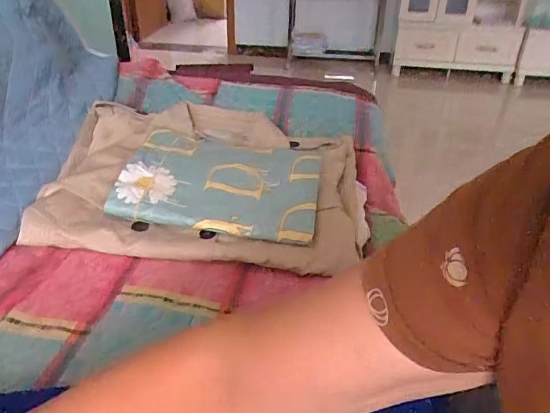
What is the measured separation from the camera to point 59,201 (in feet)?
2.00

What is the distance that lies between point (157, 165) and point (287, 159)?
0.670 ft

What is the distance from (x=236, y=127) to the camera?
2.683 feet

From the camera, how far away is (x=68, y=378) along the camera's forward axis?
16.98 inches

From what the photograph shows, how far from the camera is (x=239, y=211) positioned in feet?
2.03

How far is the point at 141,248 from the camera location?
1.926 feet

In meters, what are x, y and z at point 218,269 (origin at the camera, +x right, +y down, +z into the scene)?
(-0.073, 0.082, 0.580)

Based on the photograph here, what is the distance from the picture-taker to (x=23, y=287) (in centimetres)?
52.9

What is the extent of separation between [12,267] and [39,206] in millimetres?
90

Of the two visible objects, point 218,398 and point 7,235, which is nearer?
point 218,398

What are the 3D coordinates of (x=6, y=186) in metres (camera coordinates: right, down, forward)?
(-0.373, -0.027, 0.616)

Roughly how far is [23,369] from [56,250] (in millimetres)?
187

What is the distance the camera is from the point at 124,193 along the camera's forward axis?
61.7 cm

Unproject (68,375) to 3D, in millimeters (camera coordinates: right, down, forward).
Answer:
(-201, 164, 434)

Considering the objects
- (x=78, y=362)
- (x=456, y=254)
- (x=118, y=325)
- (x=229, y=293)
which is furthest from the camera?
(x=229, y=293)

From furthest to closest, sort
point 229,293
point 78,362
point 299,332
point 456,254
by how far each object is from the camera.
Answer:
point 229,293
point 78,362
point 299,332
point 456,254

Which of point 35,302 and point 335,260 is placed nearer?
point 35,302

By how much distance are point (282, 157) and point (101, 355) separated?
408 millimetres

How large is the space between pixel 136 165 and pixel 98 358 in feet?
0.97

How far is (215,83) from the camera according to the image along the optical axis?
0.92 metres

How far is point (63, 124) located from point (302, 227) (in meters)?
0.43

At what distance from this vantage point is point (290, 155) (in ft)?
2.41

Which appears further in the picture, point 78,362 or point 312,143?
point 312,143
